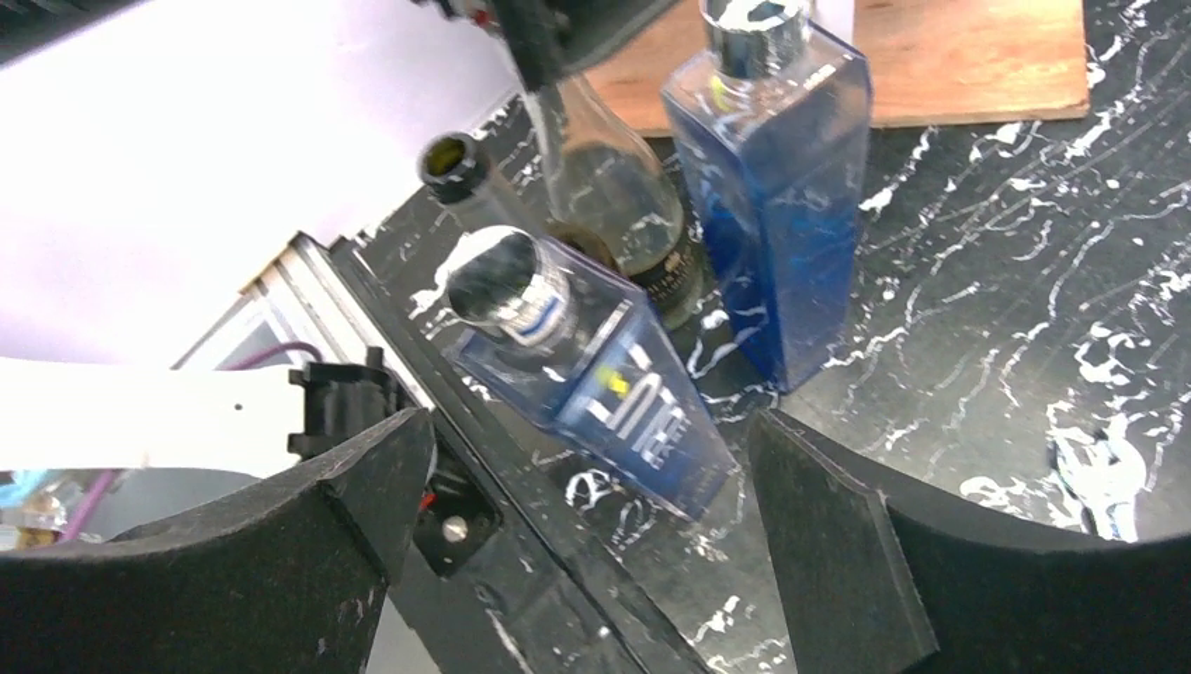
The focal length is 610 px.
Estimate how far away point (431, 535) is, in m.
0.49
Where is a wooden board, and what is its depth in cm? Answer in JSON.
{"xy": [978, 59], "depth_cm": 49.3}
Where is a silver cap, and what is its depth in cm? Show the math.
Position in the image: (759, 28)
Opposite edges: (708, 39), (806, 39)
Apparent span = 806 - 708 = 98 px
True span ≈ 3.2 cm
Depth = focal length * true span / apparent span = 610 * 3.2 / 98 = 19.9 cm
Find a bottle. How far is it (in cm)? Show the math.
Position in the image: (568, 351)
Opposite edges: (548, 433), (638, 288)
Apparent span = sqrt((638 - 548)^2 + (433 - 288)^2) = 171 px
True span ≈ 5.8 cm
Depth = focal length * true span / apparent span = 610 * 5.8 / 171 = 20.7 cm
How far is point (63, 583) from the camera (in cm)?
4.7
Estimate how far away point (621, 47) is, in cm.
14.1
